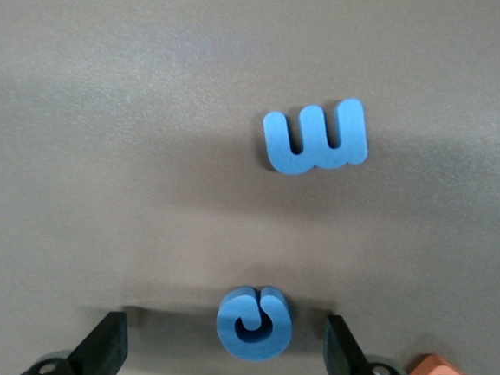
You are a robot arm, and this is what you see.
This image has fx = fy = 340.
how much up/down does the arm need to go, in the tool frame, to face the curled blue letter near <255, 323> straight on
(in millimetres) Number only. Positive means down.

-14

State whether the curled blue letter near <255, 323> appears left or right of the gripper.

right

